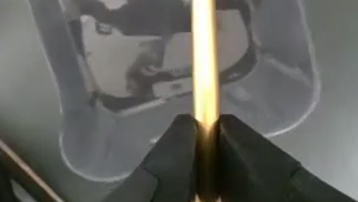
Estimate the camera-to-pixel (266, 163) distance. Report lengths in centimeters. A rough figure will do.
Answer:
8 cm.
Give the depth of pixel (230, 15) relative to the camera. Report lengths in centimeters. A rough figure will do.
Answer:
26 cm.
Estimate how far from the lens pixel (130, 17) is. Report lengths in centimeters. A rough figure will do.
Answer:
26 cm.
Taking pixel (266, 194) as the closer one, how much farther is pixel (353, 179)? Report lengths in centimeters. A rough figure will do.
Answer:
25 cm.
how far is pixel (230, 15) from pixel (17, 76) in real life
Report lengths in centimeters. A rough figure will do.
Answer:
15 cm.
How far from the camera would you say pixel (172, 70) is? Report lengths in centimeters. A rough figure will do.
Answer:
27 cm.
